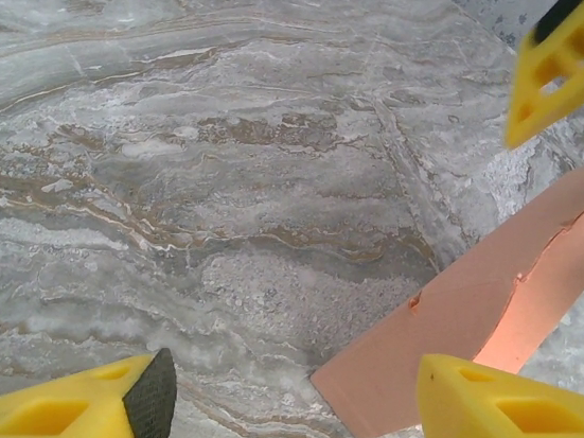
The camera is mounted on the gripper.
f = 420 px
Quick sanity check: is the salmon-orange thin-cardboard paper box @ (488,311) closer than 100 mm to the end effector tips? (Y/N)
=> Y
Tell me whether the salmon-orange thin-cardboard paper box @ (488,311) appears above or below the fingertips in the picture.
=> above
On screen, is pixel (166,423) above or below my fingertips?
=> below
